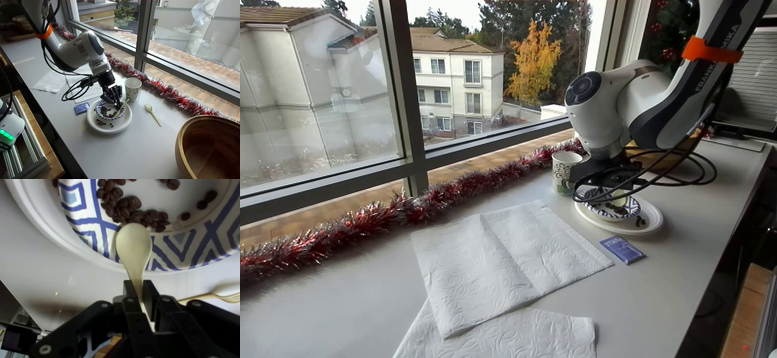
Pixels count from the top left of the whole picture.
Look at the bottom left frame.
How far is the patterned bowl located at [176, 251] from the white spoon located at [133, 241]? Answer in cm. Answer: Just about 4.1cm.
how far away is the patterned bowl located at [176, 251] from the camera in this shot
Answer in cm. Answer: Estimated at 17.5cm.
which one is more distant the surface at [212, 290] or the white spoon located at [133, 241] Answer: Probably the surface at [212, 290].
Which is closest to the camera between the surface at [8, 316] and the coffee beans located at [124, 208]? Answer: The coffee beans located at [124, 208] sits closer.
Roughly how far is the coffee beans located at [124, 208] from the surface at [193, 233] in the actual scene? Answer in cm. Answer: Roughly 6.5cm in a straight line.
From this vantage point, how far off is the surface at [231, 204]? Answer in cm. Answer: 14.2cm from the camera.
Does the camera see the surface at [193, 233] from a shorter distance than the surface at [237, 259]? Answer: yes
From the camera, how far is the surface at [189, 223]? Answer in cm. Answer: Roughly 17.1cm.
